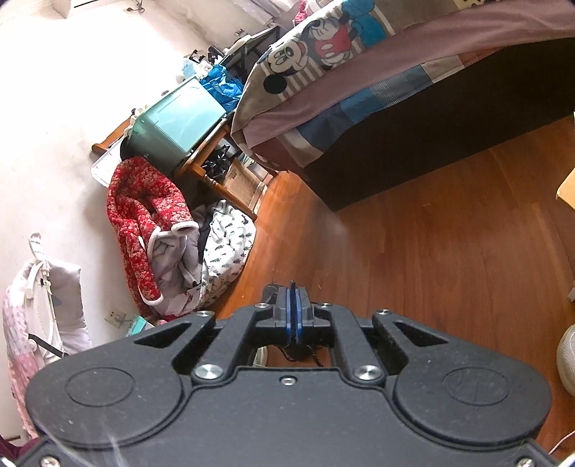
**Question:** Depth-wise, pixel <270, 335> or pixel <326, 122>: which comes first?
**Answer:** pixel <270, 335>

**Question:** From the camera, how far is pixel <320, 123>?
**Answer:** 64.4 cm

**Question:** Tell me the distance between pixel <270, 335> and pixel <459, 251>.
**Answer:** 52.6 cm

